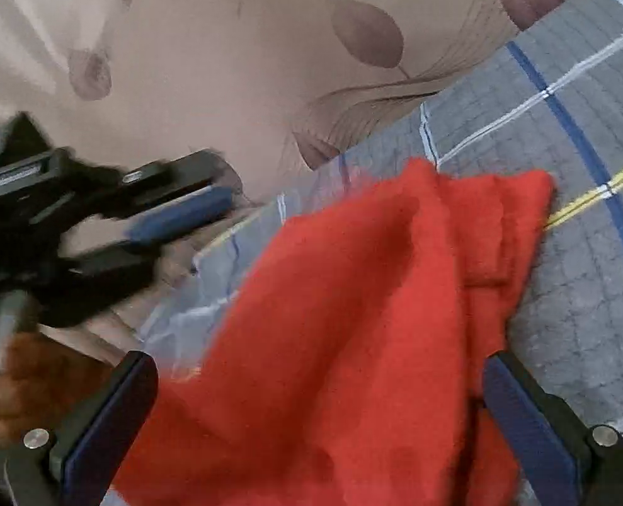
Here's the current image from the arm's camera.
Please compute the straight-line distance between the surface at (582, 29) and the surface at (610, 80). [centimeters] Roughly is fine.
7 centimeters
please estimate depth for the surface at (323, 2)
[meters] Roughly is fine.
0.28 meters
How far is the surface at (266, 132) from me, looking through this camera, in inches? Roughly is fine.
17 inches
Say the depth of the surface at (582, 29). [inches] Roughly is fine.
8 inches
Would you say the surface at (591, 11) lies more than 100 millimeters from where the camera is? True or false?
true
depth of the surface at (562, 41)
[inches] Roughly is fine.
8 inches
